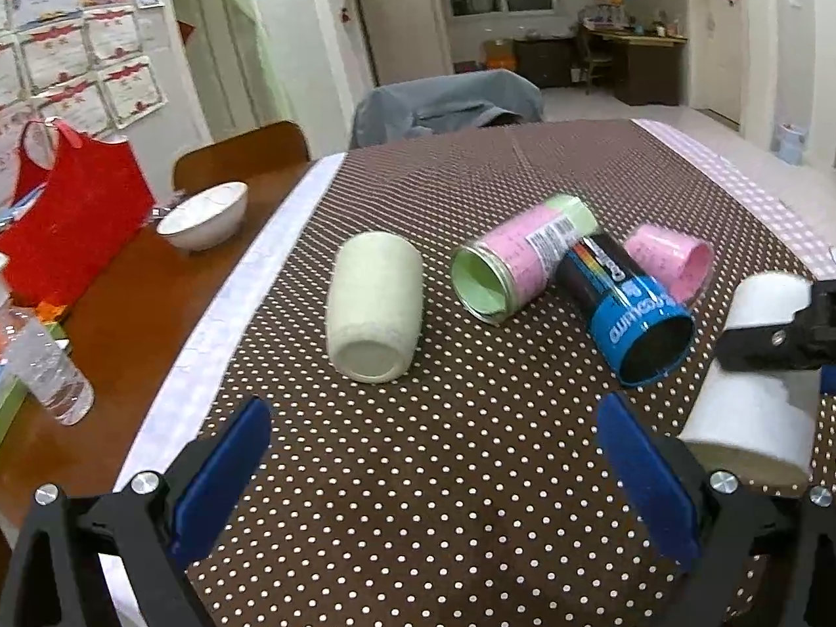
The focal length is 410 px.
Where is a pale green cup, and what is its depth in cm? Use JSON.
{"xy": [373, 317], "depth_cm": 27.2}
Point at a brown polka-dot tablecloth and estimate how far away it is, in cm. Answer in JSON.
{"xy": [429, 501], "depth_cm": 21.6}
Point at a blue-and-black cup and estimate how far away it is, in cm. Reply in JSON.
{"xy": [632, 317], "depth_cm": 23.1}
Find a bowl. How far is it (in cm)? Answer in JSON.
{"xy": [205, 225], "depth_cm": 53.5}
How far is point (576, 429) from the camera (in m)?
0.237
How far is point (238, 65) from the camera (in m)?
1.903
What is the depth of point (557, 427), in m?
0.241
